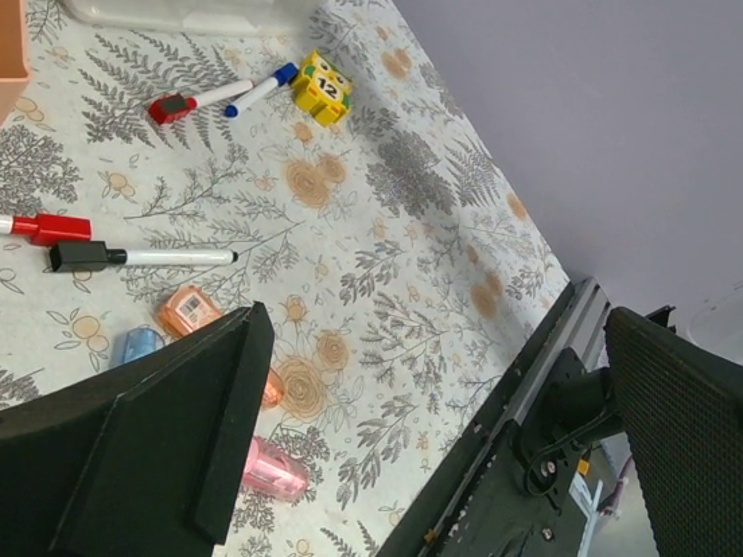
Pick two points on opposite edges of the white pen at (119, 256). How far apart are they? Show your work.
Real size: about 10.3 cm
Edge pixels: (49, 256), (237, 256)
Size in the image = 237 - 49 = 188 px
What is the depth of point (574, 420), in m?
0.548
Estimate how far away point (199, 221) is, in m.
0.368
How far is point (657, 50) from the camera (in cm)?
74.4
